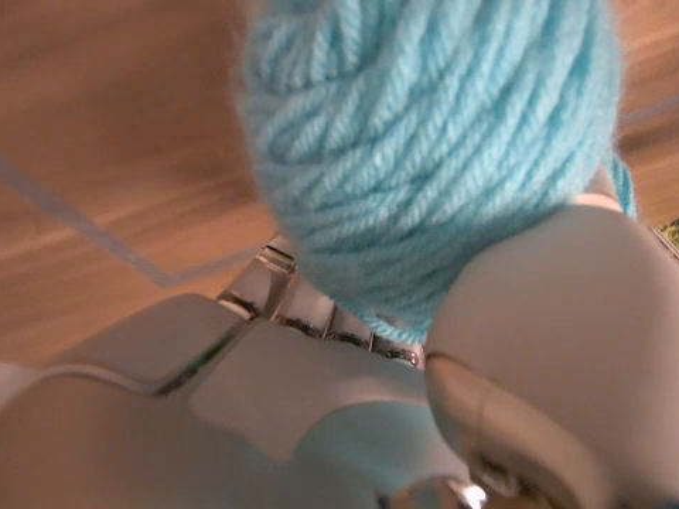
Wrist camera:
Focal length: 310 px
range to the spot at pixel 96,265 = 32.6 centimeters
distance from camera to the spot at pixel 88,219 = 28.7 centimeters
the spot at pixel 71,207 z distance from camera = 27.5 centimeters
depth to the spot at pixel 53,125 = 22.8 centimeters
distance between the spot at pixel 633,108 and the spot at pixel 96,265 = 53.5 centimeters
